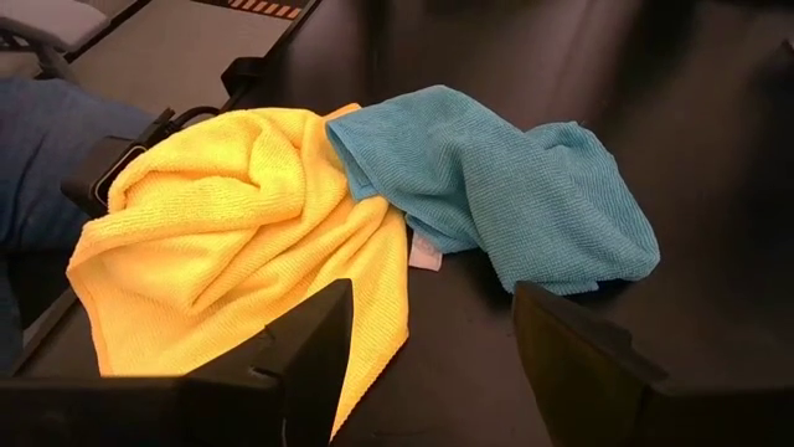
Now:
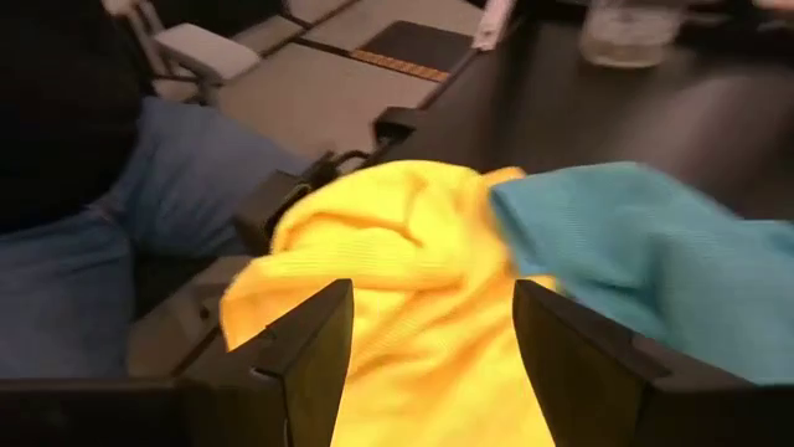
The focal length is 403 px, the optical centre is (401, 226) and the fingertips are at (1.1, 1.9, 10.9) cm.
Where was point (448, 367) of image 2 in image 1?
[294, 290]
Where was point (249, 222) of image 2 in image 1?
[81, 190]
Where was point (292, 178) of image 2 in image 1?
[125, 141]
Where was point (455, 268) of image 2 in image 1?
[295, 203]
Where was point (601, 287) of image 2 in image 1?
[419, 198]
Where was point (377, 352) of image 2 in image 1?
[223, 290]
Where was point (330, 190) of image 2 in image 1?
[162, 148]
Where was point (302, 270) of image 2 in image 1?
[137, 225]
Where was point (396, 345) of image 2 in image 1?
[241, 280]
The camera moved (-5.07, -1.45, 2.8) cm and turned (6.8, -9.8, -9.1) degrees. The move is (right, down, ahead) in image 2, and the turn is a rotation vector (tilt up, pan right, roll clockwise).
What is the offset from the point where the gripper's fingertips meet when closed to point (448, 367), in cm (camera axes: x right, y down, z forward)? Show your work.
Match in image 1: (294, 290)
Lens distortion: small
Without the rotation = (294, 290) rotated by (-6.8, 9.8, 9.1) degrees = (351, 325)
Parallax in x = 351 - 448 = -97 px
Pixels from centre = 351 - 401 = -50 px
Depth = (focal length × move right - pixels from centre × move ahead) / parallax = (403 × (-5.07) - (-50) × 2.8) / (-97) = (-2043.21 - (-140)) / (-97) = -1903.21 / (-97) = 19.6 cm
Right of the camera = (x - centre x) × depth / focal length = (448 - 401) × 19.6 / 403 = 2.3 cm
Down from the camera = (y - centre y) × depth / focal length = (367 - 226) × 19.6 / 403 = 6.9 cm
From the fingertips = (right, down, depth) - fingertips = (2.3, 6.9, 19.6) - (1.1, 1.9, 10.9) = (1.2, 5.0, 8.7) cm
Is that point where the fingertips would close? no
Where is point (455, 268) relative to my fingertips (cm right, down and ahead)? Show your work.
Match in image 1: (295, 203)
Lens distortion: small
Without the rotation = (295, 203) rotated by (-6.8, 9.8, 9.1) degrees = (367, 240)
Parallax in x = 367 - 455 = -88 px
Pixels from centre = 367 - 401 = -34 px
Depth = (focal length × move right - pixels from centre × move ahead) / parallax = (403 × (-5.07) - (-34) × 2.8) / (-88) = (-2043.21 - (-95.2)) / (-88) = -1948.01 / (-88) = 22.1 cm
Right of the camera = (x - centre x) × depth / focal length = (455 - 401) × 22.1 / 403 = 3.0 cm
Down from the camera = (y - centre y) × depth / focal length = (268 - 226) × 22.1 / 403 = 2.3 cm
From the fingertips = (right, down, depth) - fingertips = (3.0, 2.3, 22.1) - (1.1, 1.9, 10.9) = (1.9, 0.4, 11.2) cm
Is that point where the fingertips would close? no
